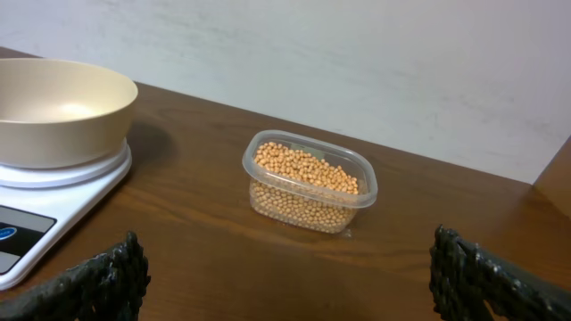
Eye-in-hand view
<question>The bowl at pixel <66, 98>, the white scale at pixel <48, 196>: which is nearer to the fingertips?</question>
<answer>the white scale</answer>
